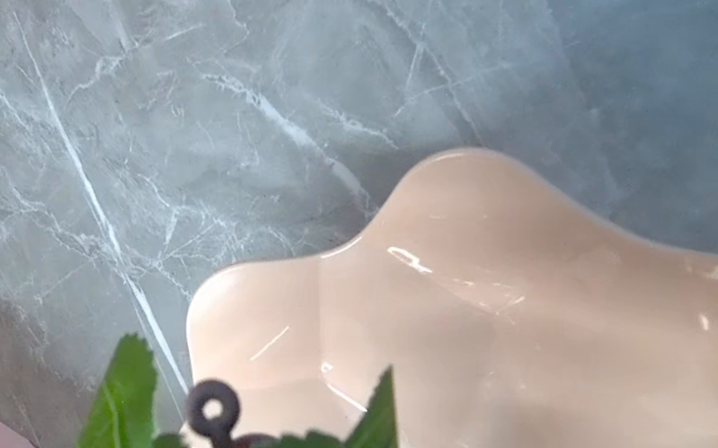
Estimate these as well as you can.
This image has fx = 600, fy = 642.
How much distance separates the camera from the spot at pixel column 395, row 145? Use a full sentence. The spot at pixel column 395, row 145 has a depth from the camera of 27.3 cm.
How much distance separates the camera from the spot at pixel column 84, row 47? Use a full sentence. The spot at pixel column 84, row 47 has a depth from the camera of 39.0 cm.
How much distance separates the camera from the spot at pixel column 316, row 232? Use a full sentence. The spot at pixel column 316, row 232 has a depth from the camera of 28.1 cm.
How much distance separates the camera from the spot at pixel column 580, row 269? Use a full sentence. The spot at pixel column 580, row 269 has a depth from the camera of 18.5 cm.
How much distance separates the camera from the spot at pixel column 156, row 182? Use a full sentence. The spot at pixel column 156, row 182 has a depth from the camera of 33.6 cm.
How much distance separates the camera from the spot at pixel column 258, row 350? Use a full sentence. The spot at pixel column 258, row 350 has a depth from the camera of 22.7 cm.
